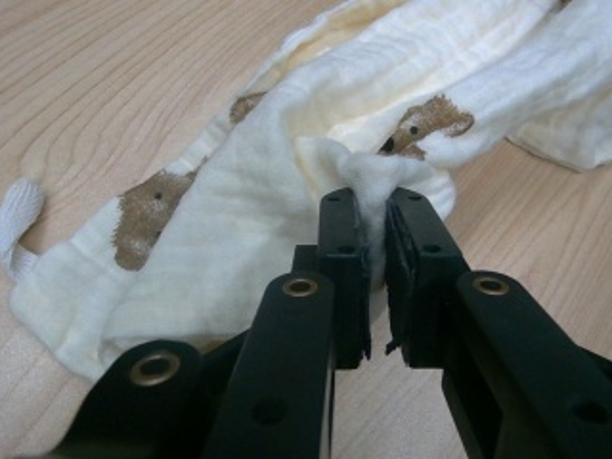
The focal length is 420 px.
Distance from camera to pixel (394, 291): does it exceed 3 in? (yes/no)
yes
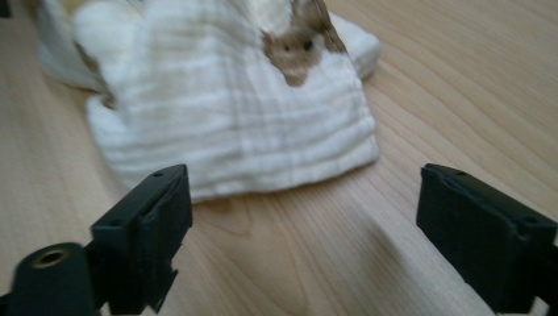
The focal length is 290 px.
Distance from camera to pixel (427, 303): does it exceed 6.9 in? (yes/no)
no
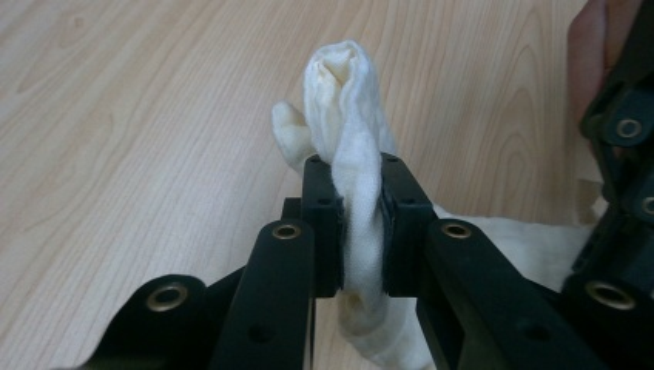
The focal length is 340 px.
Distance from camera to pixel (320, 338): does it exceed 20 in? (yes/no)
no
